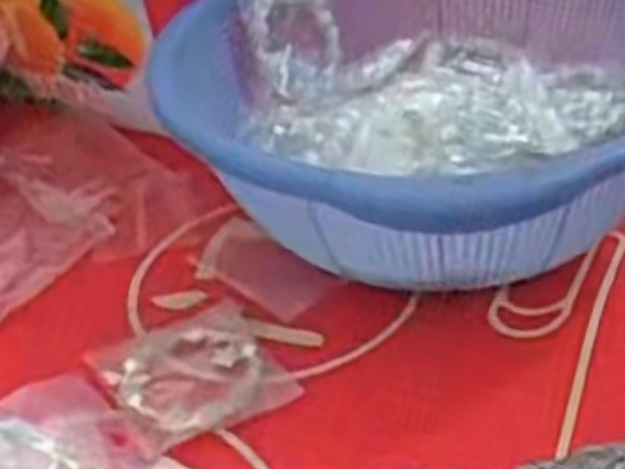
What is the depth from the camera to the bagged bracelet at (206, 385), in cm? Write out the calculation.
Edges: (86, 356), (301, 394)
Physical size parallel to the image plane ≈ 9.3 cm
Apparent size = √((301 − 86)² + (394 − 356)²) = 218 px
Focal length ≈ 1080 px
Depth = focal length × physical size ÷ apparent size = 1080 × 9.3 ÷ 218 = 46.1 cm
